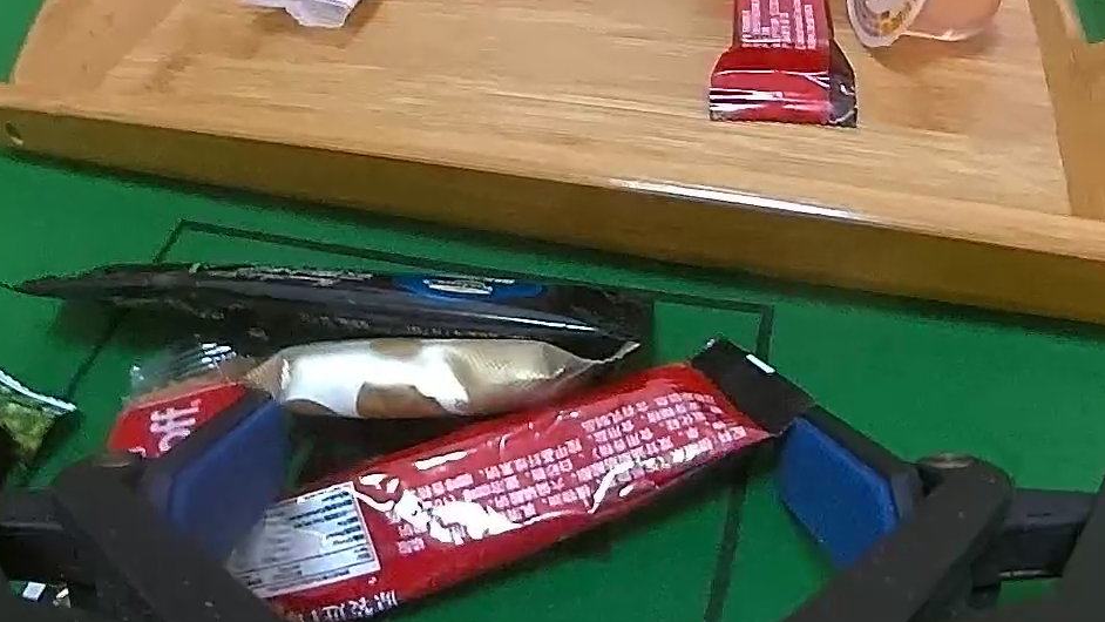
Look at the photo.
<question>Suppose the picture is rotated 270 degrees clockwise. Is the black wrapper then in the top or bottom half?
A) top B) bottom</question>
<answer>B)</answer>
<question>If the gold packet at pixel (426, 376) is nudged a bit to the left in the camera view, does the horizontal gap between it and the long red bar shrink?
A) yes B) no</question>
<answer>B)</answer>
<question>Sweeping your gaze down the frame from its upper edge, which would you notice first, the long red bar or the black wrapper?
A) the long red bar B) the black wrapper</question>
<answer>B)</answer>
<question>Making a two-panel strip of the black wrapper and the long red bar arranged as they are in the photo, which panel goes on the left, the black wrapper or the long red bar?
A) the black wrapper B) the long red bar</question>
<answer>A)</answer>
